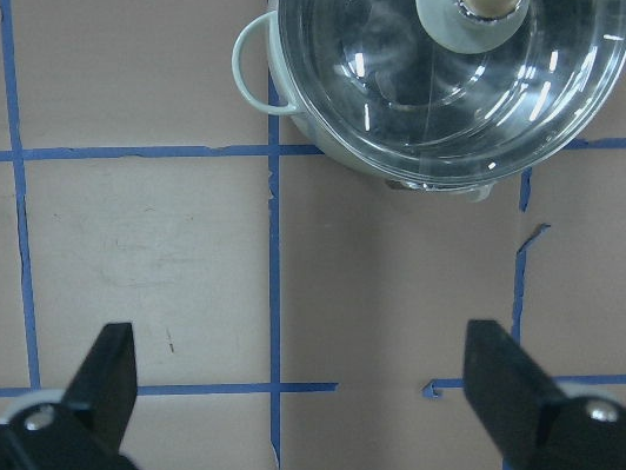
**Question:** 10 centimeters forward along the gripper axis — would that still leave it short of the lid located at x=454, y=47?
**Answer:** yes

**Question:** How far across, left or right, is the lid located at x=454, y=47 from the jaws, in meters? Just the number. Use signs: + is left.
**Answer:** -0.104

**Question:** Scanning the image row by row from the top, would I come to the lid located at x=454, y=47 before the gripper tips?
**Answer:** yes

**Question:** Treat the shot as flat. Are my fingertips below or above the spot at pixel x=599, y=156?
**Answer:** below

